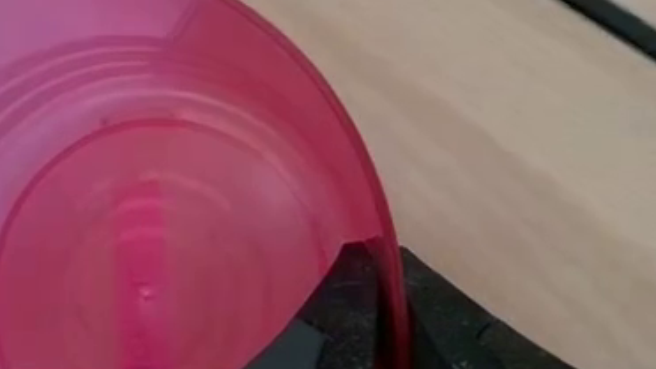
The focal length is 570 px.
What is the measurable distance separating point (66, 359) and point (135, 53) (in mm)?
72

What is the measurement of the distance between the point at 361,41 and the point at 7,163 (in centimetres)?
10.0

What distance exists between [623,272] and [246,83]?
0.104m

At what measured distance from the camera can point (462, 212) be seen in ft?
0.509

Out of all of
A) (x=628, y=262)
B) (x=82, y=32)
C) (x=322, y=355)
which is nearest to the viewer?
(x=322, y=355)

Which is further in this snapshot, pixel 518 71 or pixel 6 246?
pixel 518 71

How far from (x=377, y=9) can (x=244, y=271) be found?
0.090 metres

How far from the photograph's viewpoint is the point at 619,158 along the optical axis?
14.7 cm

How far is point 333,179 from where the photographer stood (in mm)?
119

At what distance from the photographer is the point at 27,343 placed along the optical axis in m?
0.133

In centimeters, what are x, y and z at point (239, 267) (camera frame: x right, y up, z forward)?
(-2.0, -1.9, 13.0)

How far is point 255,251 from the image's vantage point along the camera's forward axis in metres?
0.129

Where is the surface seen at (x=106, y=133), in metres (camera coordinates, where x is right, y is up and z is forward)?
(-0.050, 0.012, 0.130)

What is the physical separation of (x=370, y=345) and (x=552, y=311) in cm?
9.5

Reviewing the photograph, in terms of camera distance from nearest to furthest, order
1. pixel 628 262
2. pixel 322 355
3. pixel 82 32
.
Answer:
pixel 322 355
pixel 82 32
pixel 628 262

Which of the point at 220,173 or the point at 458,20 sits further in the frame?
the point at 458,20

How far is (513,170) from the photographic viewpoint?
0.154 metres

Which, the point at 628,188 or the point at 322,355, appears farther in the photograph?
the point at 628,188

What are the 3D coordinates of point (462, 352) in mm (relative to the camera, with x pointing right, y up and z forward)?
(15, -19, 66)

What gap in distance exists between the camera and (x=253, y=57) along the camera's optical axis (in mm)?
114

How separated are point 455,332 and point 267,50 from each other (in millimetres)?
67

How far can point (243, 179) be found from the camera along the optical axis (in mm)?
128

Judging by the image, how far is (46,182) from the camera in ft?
0.437
